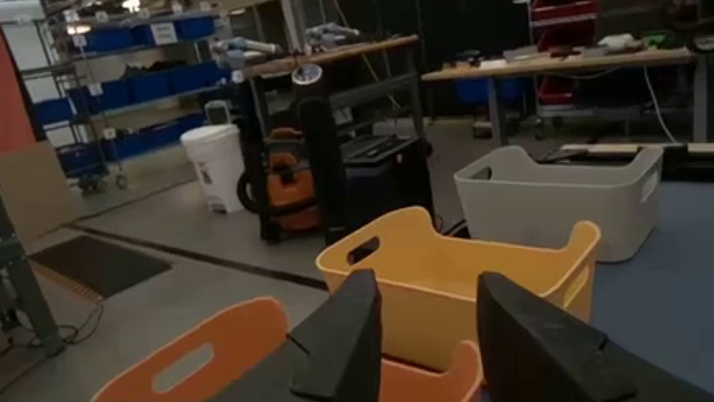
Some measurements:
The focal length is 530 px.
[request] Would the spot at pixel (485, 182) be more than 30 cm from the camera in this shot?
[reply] yes
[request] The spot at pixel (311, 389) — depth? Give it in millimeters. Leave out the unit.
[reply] 61
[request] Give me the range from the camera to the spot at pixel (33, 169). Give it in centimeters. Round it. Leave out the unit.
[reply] 415
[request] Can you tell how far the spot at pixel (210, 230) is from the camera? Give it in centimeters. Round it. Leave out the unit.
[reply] 359
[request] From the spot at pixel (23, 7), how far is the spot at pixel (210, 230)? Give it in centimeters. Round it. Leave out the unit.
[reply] 327
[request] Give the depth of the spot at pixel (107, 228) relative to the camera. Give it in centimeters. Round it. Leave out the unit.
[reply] 415
